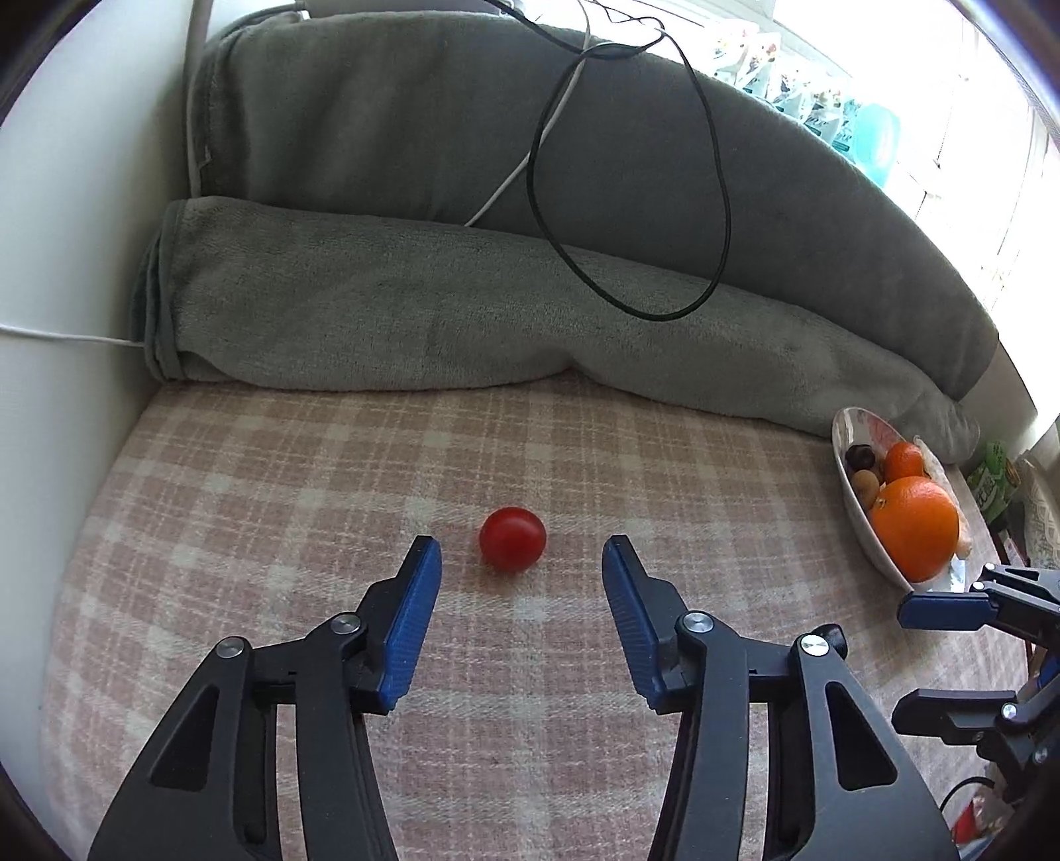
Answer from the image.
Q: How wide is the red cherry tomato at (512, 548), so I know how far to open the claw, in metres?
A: Looks like 0.025m.
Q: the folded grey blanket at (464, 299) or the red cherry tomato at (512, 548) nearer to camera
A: The red cherry tomato sits closer.
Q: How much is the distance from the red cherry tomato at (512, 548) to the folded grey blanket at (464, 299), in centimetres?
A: Around 12.2cm, point to point.
